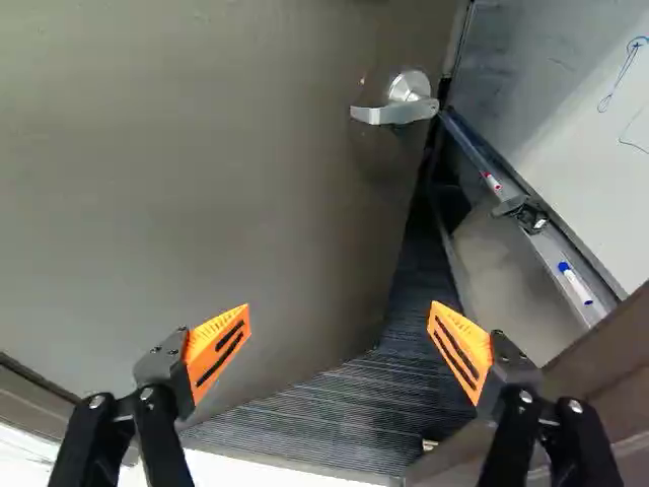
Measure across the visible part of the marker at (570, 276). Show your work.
Real span ≈ 11.8 cm
Opposite edges: (560, 261), (590, 304)
Span in the image = √((590 − 560)² + (304 − 261)²) = 52 px
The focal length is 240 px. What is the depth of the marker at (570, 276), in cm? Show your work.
Distance from the camera = focal length × real span ÷ span in the image = 240 × 11.8 ÷ 52 = 54.5 cm
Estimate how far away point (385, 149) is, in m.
0.485
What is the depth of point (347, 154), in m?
0.462
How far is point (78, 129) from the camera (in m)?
0.294
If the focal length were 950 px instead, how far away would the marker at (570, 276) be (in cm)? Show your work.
Distance from the camera = focal length × real span ÷ span in the image = 950 × 11.8 ÷ 52 = 215.6 cm
